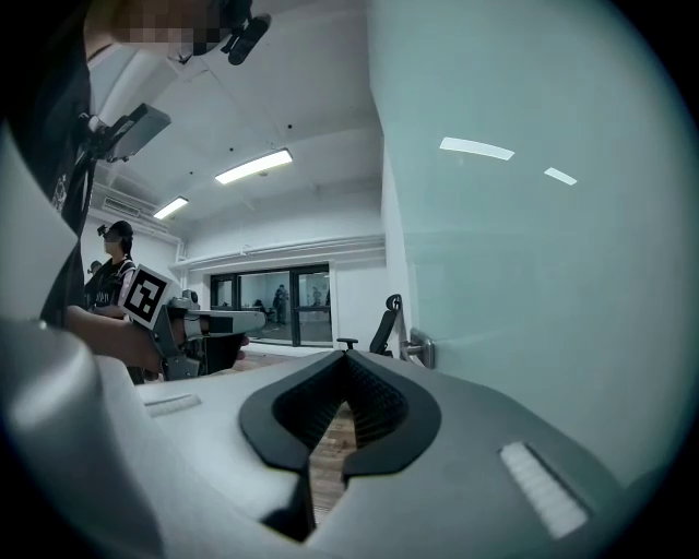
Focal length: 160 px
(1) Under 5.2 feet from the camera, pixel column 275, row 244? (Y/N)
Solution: N
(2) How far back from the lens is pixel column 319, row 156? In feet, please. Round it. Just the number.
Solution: 8
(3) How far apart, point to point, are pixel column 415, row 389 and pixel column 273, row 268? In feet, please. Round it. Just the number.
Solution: 12
